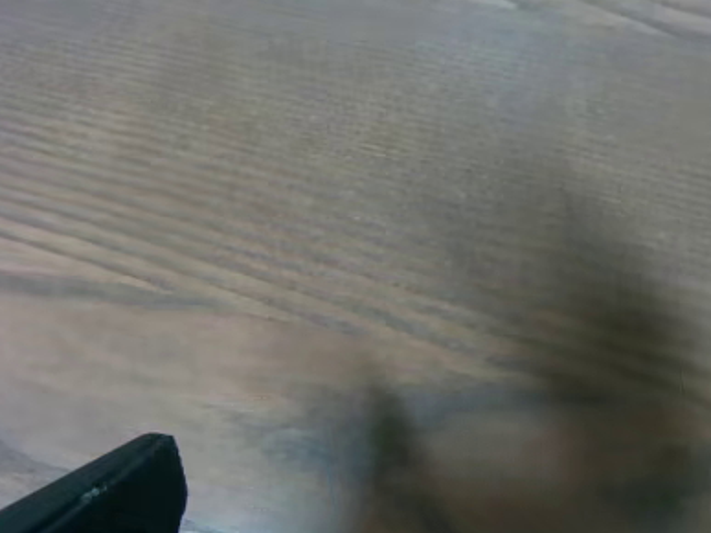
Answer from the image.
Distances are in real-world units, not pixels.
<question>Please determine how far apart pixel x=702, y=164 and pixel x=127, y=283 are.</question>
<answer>~23.0 centimeters</answer>
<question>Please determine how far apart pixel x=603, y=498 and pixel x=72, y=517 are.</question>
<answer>~15.5 centimeters</answer>
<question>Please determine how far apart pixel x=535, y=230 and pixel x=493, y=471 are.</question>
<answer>~9.0 centimeters</answer>
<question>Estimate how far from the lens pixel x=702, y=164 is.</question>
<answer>~22.8 centimeters</answer>
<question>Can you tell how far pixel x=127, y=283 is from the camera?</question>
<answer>~23.1 centimeters</answer>
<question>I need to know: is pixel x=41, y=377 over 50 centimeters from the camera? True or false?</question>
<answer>False</answer>
